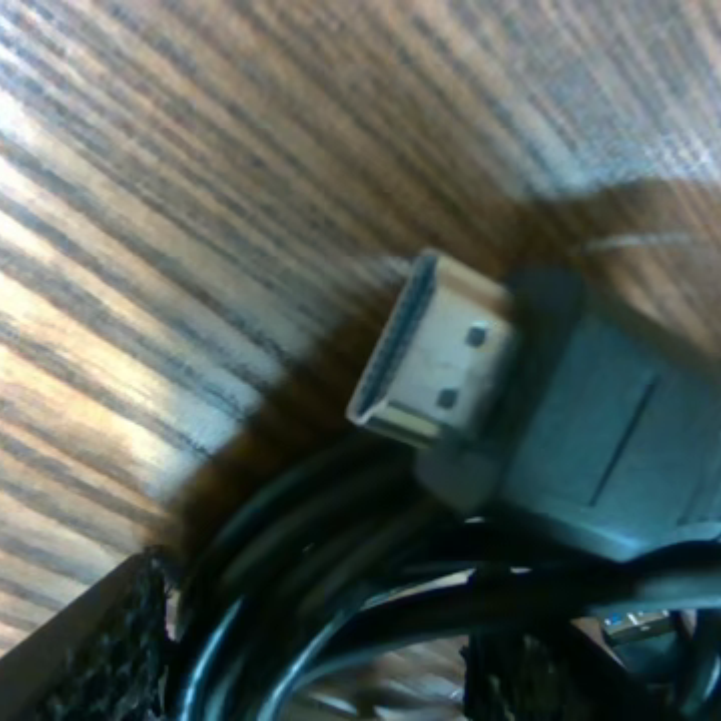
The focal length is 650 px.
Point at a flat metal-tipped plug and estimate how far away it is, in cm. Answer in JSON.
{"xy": [485, 381], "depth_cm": 6.1}
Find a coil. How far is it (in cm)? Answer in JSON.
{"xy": [525, 581], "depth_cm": 7.5}
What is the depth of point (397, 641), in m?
0.08
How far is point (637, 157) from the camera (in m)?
0.07
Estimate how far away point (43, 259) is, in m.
0.07
